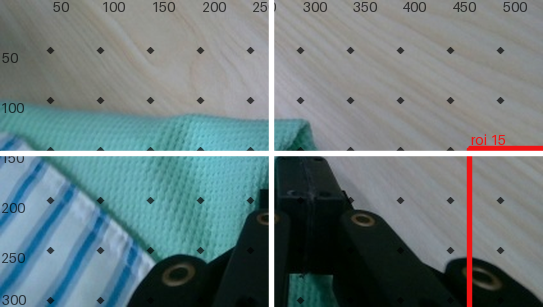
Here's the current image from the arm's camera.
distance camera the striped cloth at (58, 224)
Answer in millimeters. Relative to the camera, the striped cloth at (58, 224) sits at a depth of 87 millimetres.
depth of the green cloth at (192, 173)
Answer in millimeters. The range from the camera to the green cloth at (192, 173) is 93 millimetres.
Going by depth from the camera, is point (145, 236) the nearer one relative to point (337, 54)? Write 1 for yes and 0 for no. 1
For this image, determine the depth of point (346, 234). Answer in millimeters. From the lens, point (346, 234) is about 64 millimetres away.
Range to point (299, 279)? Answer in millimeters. The distance between the lens and point (299, 279) is 81 millimetres.
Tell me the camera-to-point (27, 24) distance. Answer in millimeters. Relative to the camera, point (27, 24) sits at a depth of 156 millimetres.
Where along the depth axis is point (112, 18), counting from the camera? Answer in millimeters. Point (112, 18) is at a depth of 155 millimetres.
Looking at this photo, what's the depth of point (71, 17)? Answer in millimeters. The camera is separated from point (71, 17) by 156 millimetres.
